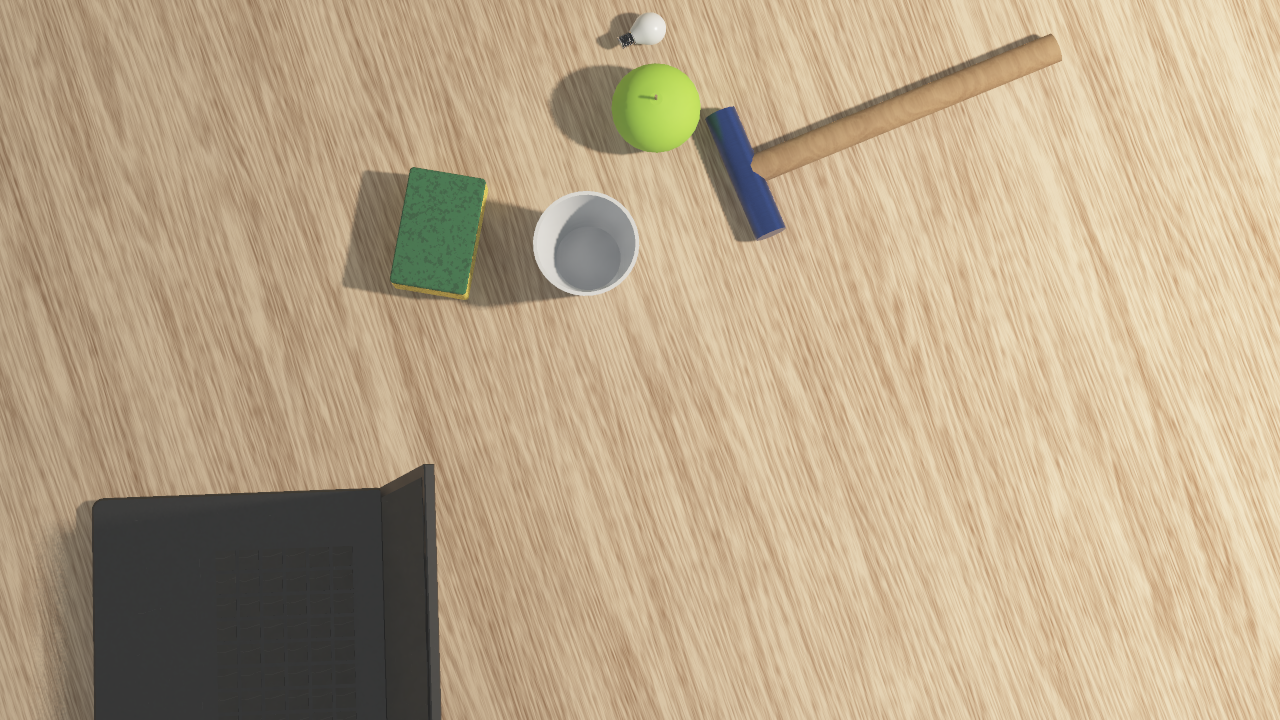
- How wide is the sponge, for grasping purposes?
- about 0.2 feet
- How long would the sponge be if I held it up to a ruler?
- about 0.3 feet
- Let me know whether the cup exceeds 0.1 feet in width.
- yep
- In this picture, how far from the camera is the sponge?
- about 6.7 feet
